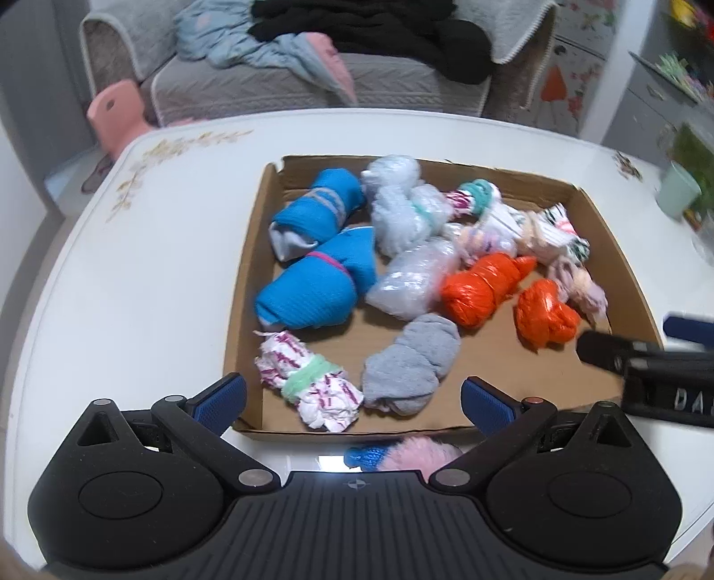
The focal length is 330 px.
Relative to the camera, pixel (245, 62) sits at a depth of 79.9 cm.
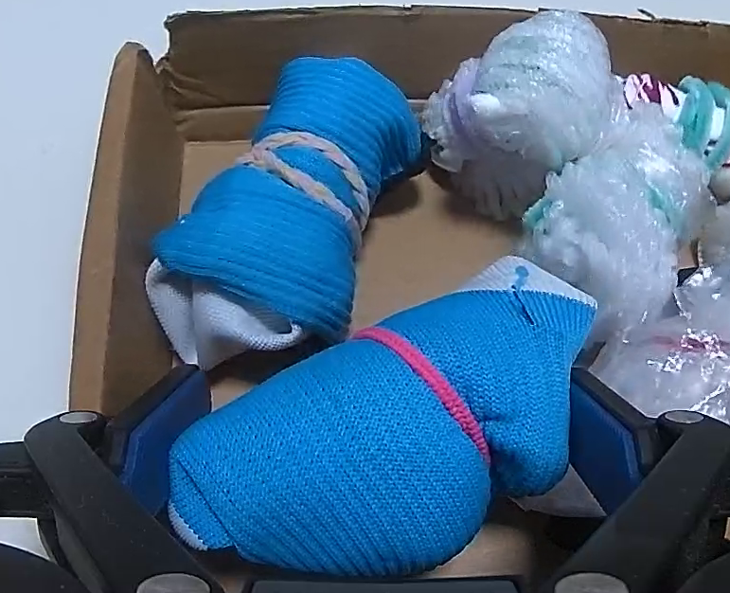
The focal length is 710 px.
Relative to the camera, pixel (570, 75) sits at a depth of 17.7 cm.
